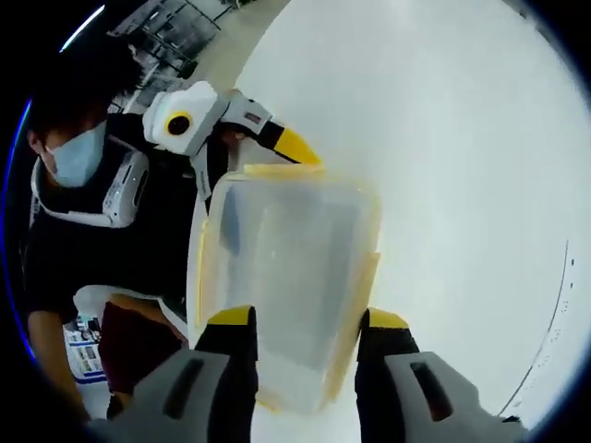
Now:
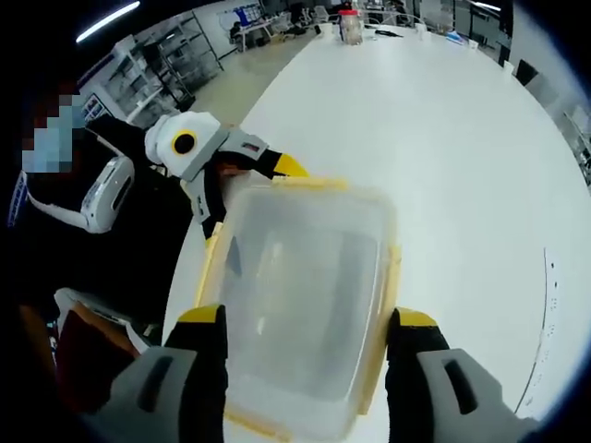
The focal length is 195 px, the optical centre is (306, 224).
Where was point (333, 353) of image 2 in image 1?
[332, 327]
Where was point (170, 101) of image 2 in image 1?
[170, 72]
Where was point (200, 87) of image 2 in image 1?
[201, 49]
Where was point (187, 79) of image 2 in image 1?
[184, 47]
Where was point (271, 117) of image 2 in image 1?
[264, 78]
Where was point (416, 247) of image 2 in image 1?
[421, 224]
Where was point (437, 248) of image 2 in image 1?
[445, 226]
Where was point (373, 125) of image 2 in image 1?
[376, 76]
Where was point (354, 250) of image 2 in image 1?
[352, 225]
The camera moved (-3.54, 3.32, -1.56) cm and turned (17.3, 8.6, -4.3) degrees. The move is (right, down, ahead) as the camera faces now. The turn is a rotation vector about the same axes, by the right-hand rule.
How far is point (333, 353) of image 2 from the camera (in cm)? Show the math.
Match in image 1: (332, 327)
Lens distortion: too large to triangulate
Estimated depth ≈ 16.3 cm
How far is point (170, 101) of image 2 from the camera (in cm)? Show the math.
Match in image 1: (170, 72)
Lens distortion: too large to triangulate
Estimated depth ≈ 232.1 cm
